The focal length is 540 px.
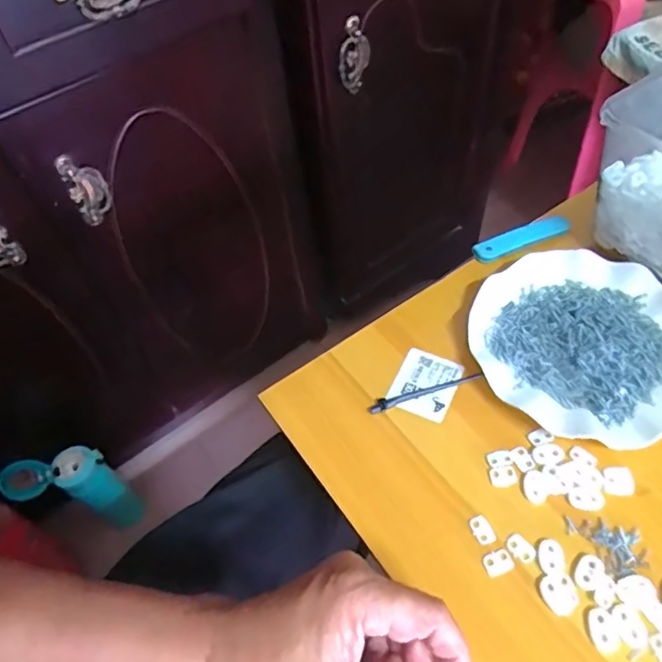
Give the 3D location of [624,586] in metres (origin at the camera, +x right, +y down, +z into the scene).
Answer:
(0.188, 0.164, 0.344)

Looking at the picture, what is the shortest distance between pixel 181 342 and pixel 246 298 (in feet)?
0.407

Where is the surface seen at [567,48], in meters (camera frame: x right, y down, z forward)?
(0.471, -0.564, 1.070)

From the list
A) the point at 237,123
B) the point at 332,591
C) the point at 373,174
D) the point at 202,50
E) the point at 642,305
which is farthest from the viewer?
the point at 373,174

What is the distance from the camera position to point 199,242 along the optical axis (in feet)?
2.537

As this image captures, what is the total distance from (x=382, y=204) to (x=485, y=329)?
534 millimetres

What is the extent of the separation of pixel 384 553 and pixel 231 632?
128 millimetres

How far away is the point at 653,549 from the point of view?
355mm

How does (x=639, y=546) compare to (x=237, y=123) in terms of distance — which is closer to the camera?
(x=639, y=546)

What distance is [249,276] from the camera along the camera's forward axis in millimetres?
848

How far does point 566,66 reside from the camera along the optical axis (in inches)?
43.64

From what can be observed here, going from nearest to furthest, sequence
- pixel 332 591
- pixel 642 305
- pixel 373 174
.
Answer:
pixel 332 591 → pixel 642 305 → pixel 373 174

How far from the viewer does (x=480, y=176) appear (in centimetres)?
99.0

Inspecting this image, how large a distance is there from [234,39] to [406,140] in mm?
344

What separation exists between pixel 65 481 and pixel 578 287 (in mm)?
685

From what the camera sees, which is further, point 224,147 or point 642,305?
point 224,147

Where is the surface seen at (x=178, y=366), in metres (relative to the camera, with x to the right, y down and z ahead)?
(-0.247, 0.058, 0.870)

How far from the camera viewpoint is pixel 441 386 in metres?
0.449

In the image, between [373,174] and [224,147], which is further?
[373,174]

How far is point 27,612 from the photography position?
0.297 metres

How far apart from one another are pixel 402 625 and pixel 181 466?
788 millimetres

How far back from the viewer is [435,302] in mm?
497

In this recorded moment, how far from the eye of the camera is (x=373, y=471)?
1.321ft
